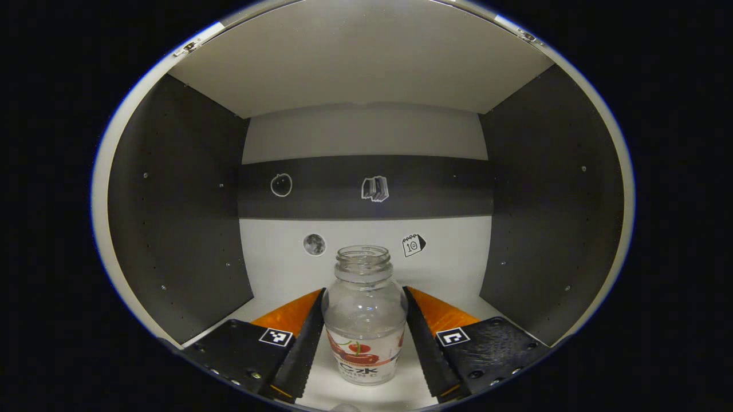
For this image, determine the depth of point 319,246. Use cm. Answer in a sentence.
Its depth is about 29.7 cm.

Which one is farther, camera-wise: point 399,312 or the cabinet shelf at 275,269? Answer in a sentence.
The cabinet shelf at 275,269 is more distant.

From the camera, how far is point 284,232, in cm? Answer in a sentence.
The camera is 29.7 cm from point 284,232.

